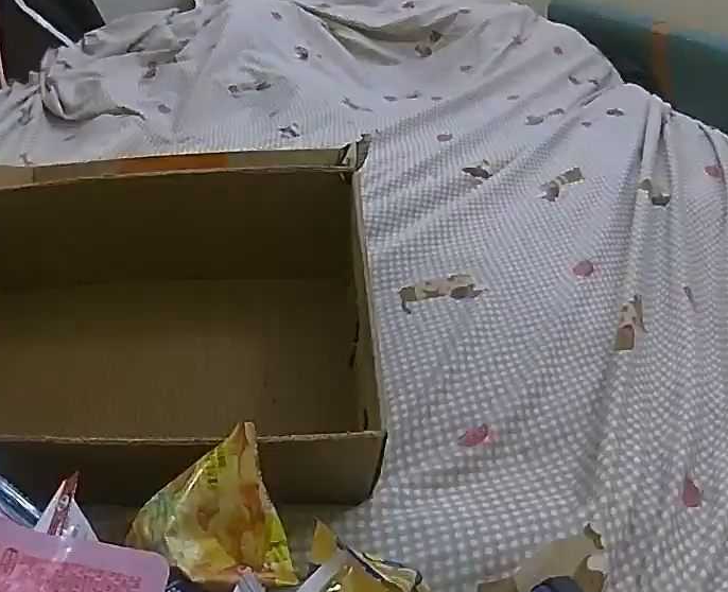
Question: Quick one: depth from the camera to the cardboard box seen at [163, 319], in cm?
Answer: 44.2 centimetres

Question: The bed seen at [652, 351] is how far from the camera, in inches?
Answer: 17.1 inches

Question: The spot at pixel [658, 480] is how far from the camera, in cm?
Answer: 33.7 centimetres

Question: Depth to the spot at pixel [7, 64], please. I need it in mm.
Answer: 1238 millimetres

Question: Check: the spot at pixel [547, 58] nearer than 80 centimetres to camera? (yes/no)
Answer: No

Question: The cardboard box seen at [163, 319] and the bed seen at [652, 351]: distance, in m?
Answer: 0.347 metres

